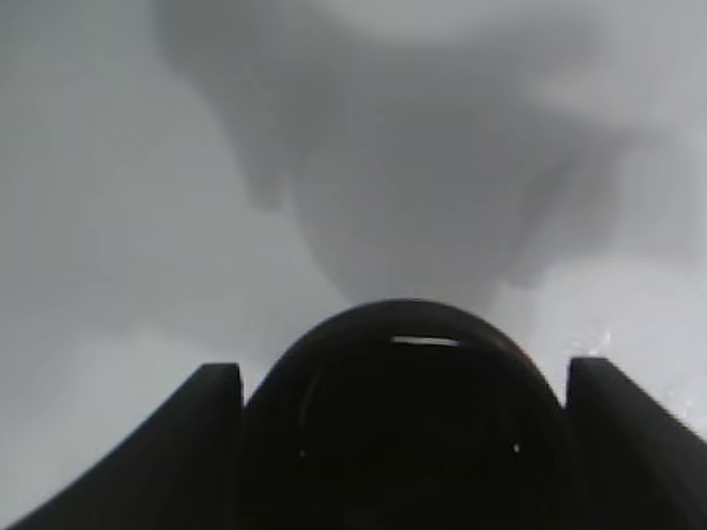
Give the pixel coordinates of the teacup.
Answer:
(405, 462)

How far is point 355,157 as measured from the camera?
18.1cm

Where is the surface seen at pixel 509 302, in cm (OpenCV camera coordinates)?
(3.6, 0.9, 18.3)

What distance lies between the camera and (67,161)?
0.643 feet

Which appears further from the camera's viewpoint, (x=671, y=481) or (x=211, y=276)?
(x=211, y=276)

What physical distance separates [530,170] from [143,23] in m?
0.096

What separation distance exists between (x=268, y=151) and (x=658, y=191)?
0.292 ft

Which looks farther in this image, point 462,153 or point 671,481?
point 462,153

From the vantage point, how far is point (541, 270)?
18.1cm

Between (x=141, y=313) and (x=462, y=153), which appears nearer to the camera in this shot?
(x=462, y=153)

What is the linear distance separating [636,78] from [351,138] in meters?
0.064

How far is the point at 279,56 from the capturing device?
0.595 ft

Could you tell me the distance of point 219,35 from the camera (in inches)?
7.20

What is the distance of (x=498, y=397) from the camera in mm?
152

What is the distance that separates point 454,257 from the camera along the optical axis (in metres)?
0.182

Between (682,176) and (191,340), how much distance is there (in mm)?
121

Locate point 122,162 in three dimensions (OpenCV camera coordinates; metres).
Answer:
(-0.056, -0.025, 0.194)

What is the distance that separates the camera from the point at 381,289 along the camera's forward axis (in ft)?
0.612
